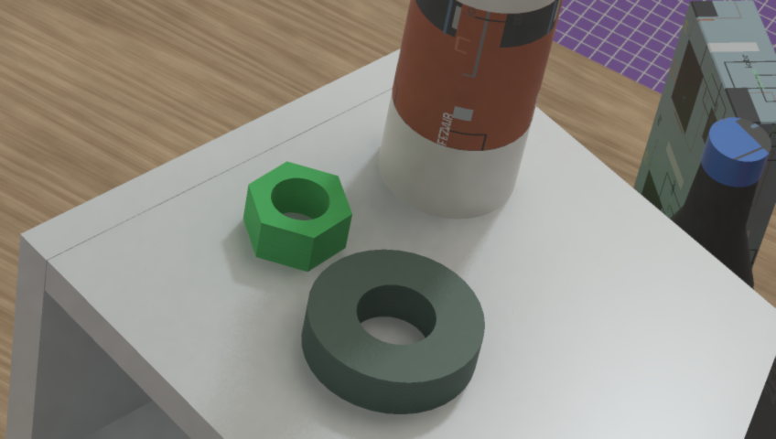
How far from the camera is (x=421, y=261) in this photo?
1.061 m

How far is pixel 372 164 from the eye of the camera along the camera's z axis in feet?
3.689

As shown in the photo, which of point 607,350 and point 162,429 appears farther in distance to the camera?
point 162,429

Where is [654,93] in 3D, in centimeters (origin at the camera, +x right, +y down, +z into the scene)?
(16.4, -7.7, 161.5)

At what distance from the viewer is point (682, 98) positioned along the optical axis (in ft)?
4.589

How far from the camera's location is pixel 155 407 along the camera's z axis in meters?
1.184

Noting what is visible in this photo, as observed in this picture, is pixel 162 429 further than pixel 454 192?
Yes

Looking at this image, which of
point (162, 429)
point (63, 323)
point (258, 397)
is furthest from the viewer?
point (162, 429)

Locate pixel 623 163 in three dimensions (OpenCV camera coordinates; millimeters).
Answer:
(140, -33, 1566)

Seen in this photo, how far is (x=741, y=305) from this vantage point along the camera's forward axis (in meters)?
1.097

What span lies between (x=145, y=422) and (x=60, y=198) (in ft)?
1.066

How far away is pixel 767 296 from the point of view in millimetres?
1505

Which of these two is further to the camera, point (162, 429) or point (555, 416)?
point (162, 429)

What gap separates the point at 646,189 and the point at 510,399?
43.7 centimetres

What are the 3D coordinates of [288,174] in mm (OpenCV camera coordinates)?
(-41, -19, 1083)

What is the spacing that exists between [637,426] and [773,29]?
2.019 m

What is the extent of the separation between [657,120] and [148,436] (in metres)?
0.398

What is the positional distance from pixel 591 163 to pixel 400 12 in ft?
1.657

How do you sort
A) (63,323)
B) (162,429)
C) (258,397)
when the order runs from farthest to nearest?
(162,429) → (63,323) → (258,397)

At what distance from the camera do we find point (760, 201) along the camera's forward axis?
4.480 feet

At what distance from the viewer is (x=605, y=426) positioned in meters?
1.039

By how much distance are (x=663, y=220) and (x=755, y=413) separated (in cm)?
28.6

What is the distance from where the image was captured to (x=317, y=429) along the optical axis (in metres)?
1.016
